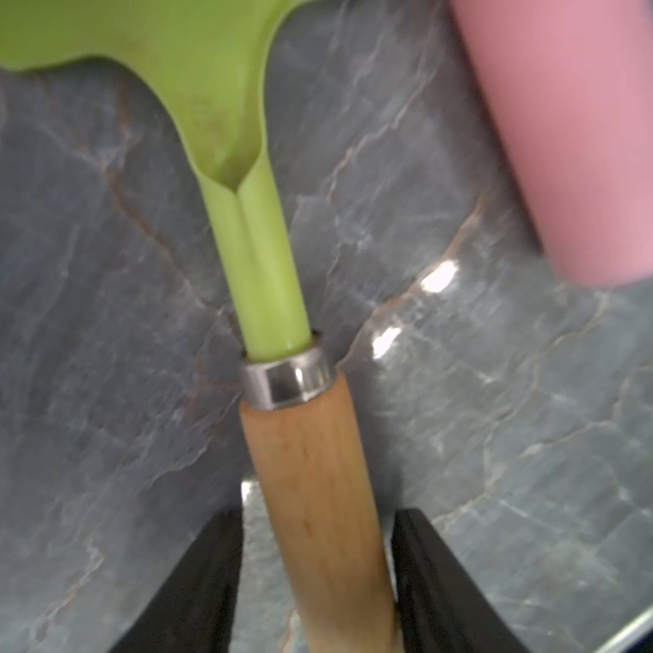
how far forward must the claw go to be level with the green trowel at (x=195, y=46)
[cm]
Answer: 1.6 cm
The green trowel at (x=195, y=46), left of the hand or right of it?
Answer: Left
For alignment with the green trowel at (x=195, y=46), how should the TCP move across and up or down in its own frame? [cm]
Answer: Left by 2.0 cm, then up by 9.9 cm
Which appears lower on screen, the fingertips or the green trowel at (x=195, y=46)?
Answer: The fingertips
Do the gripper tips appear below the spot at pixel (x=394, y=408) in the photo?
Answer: Yes
